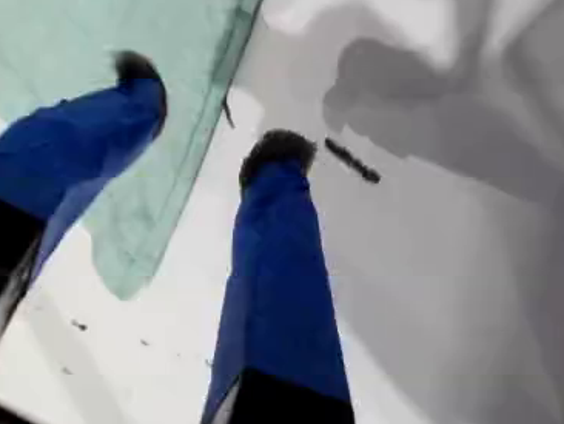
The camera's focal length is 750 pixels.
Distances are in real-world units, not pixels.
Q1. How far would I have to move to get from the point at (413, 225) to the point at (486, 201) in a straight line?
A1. 0.8 inches

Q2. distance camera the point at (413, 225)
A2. 6.5 inches

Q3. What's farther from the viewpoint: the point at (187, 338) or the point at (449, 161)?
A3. the point at (187, 338)

